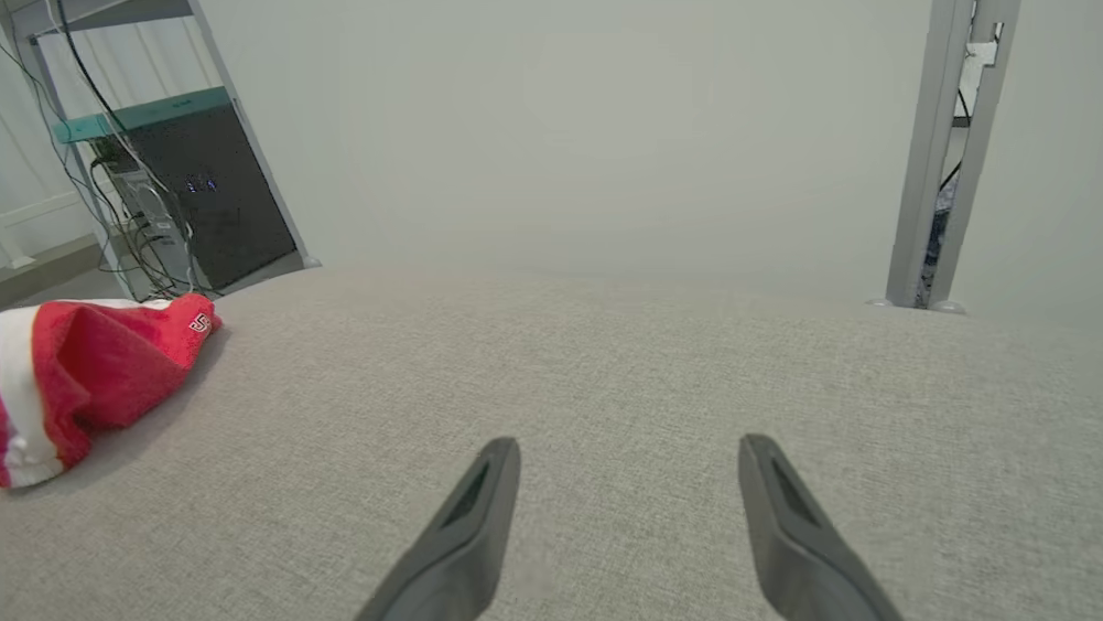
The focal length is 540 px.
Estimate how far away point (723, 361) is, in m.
0.294
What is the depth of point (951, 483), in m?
0.205
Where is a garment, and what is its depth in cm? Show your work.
Location: (85, 361)
Edge pixels: (21, 309), (107, 427)
Size in pixels = √((107 − 21)² + (427 − 309)²) = 146 px
Physical size ≈ 7.7 cm
Depth = focal length × physical size / size in pixels = 540 × 7.7 / 146 = 28.5 cm
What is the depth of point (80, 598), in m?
0.212
